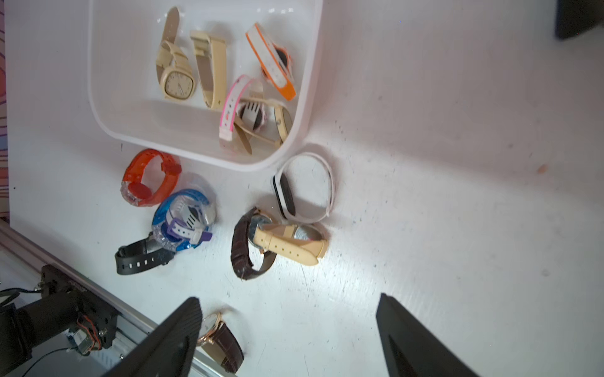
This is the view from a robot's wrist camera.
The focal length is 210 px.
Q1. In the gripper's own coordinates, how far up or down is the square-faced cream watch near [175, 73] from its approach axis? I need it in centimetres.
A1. The gripper should go 8.9 cm up.

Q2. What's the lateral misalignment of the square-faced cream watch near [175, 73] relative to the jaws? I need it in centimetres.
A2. 13.7 cm to the left.

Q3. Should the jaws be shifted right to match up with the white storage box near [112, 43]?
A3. nope

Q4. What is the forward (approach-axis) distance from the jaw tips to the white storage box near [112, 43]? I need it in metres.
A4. Still 0.228 m.

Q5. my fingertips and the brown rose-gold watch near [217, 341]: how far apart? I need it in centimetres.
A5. It measures 21.2 cm.

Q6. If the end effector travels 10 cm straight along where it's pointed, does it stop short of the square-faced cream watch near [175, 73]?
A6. yep

